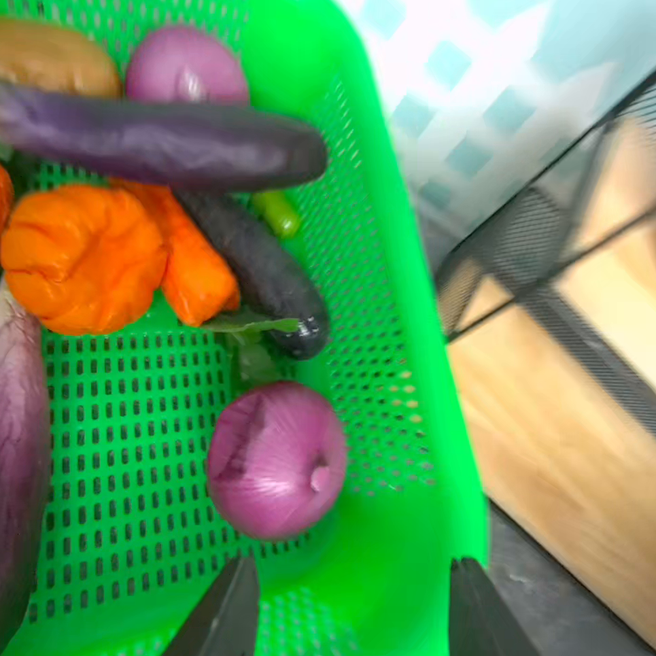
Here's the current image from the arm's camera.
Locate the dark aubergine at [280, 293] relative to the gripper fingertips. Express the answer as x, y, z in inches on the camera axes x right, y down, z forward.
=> (-1.6, -2.7, 6.9)
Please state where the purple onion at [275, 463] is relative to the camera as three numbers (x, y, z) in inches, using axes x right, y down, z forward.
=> (-1.4, 2.4, 8.4)
